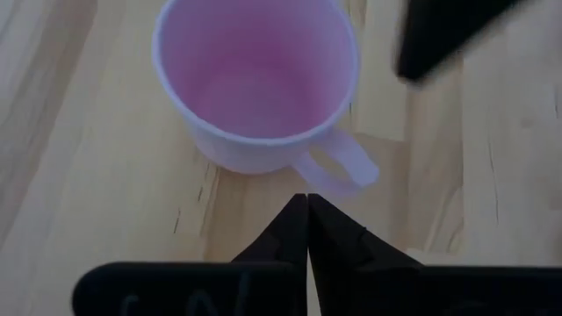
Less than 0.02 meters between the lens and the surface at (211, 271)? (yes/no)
No
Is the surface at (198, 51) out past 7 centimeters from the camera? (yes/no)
Yes
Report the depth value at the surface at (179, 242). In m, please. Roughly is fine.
Roughly 0.18 meters.
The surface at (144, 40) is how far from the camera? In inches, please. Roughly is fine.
Maybe 8 inches.
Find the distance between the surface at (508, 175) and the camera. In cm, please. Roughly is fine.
The depth is 23 centimeters.
